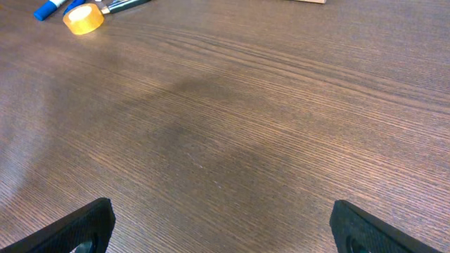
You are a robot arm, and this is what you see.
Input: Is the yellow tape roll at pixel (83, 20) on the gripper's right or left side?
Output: left
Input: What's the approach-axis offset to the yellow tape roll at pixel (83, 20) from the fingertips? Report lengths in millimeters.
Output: 314 millimeters
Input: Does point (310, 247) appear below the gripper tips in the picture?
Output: yes
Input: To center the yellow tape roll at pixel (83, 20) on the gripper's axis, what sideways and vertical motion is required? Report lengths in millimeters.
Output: left by 219 millimeters, then up by 75 millimeters
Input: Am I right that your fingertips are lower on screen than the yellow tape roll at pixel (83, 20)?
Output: yes
